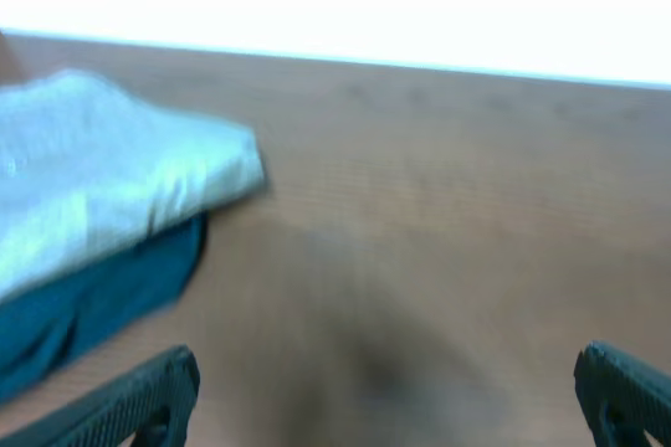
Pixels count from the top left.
| the fabric near (46, 327) distance to camera | 25.4 cm |
| required lateral move for the fabric near (46, 327) | left |
